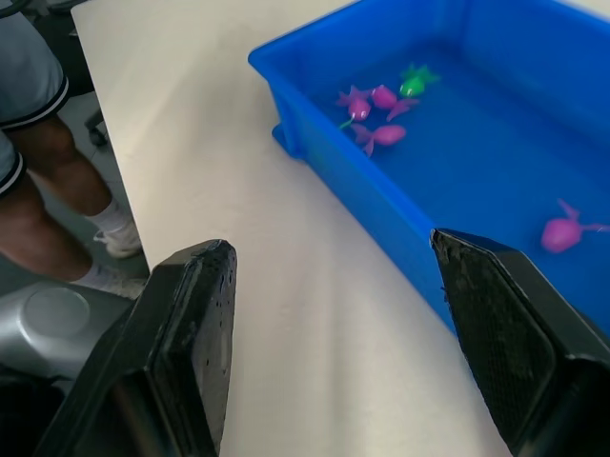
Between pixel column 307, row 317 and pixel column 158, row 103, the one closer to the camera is pixel column 307, row 317.
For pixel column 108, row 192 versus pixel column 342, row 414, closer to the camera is pixel column 342, row 414.
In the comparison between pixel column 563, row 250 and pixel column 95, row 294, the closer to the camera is pixel column 563, row 250.
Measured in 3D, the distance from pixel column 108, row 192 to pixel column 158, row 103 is 24.2 inches.
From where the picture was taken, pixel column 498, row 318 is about 2.7 inches away.
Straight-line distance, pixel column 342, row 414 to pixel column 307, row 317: 2.4 inches.
